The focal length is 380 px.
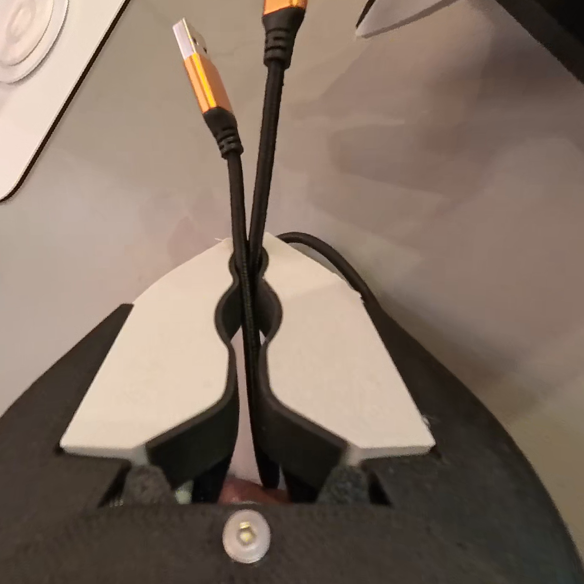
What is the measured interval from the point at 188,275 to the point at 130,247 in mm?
96

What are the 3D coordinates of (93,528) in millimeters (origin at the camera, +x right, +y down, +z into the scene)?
(-26, 30, 49)

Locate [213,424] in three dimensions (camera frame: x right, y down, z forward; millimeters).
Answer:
(-15, 23, 69)

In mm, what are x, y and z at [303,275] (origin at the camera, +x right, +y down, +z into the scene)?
(2, -5, 105)

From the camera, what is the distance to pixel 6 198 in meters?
0.23

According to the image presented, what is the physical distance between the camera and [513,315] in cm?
11.8

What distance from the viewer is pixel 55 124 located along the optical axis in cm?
22.3

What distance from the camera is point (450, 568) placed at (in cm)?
5.0

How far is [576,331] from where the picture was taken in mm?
112

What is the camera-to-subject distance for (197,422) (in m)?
0.07

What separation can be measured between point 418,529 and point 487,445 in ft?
0.07

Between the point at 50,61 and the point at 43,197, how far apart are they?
97mm

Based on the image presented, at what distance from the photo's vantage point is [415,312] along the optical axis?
0.420 ft

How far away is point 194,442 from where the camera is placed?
0.222 ft

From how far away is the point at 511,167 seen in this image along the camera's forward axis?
0.407 ft
